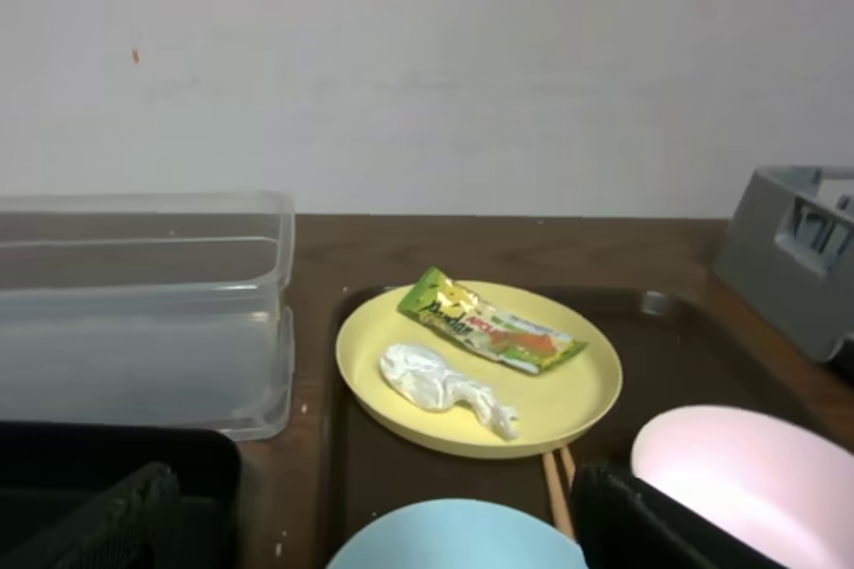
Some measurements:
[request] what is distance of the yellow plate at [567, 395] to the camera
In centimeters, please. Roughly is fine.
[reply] Roughly 35 centimeters.
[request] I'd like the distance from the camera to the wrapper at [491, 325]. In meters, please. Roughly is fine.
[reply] Roughly 0.40 meters.
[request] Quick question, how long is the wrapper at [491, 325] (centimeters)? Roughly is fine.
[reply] Roughly 12 centimeters.
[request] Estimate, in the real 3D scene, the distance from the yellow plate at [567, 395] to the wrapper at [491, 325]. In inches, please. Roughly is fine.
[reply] Roughly 3 inches.
